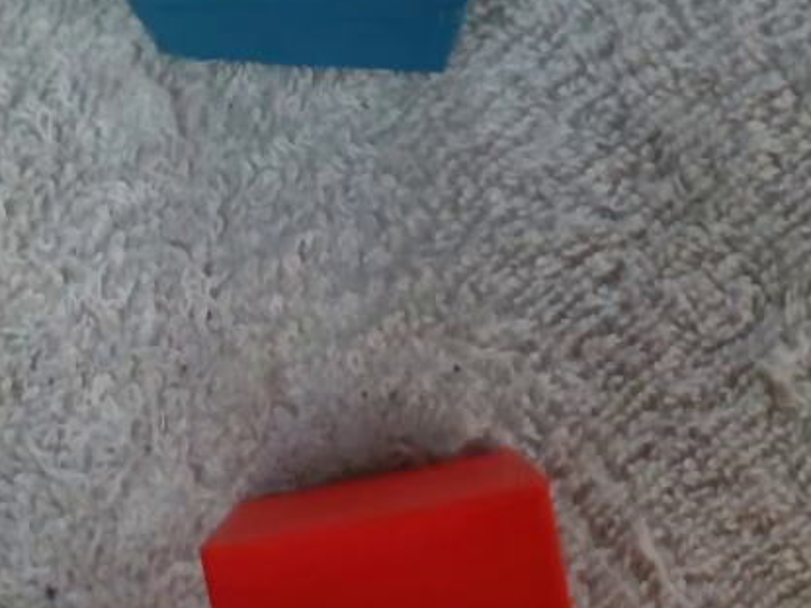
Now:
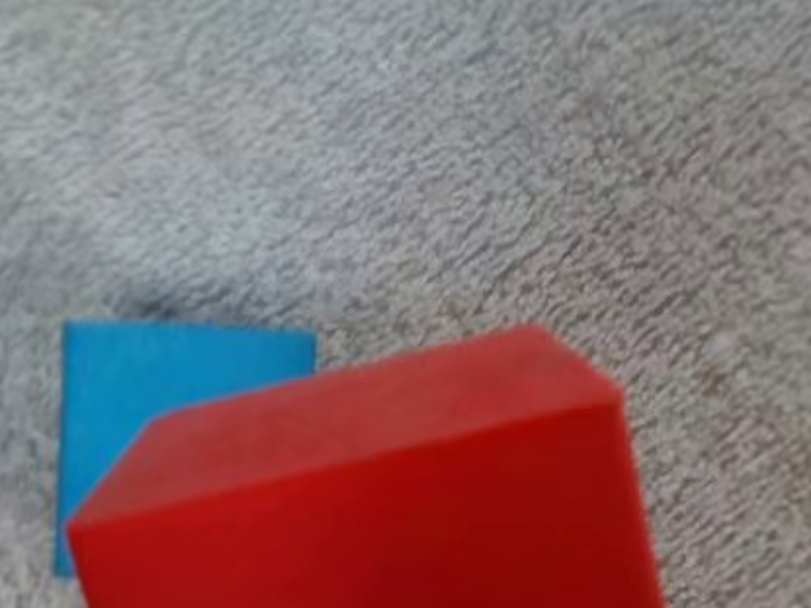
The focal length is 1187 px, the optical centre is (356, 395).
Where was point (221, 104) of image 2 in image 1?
out of view
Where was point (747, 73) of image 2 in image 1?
out of view
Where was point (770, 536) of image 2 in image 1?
out of view
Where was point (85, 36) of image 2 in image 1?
out of view
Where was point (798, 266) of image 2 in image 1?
out of view
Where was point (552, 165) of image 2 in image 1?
out of view
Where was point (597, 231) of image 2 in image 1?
out of view
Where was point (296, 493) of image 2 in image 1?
moved
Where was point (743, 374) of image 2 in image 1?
out of view
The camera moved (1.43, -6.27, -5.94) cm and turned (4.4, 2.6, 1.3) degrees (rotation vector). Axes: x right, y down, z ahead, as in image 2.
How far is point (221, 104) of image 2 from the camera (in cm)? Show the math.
Same point in image 1: out of view, so can't triangulate
Depth by eye ~ 23.5 cm
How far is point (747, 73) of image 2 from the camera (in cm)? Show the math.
Same point in image 1: out of view, so can't triangulate
Depth by eye ~ 24.1 cm
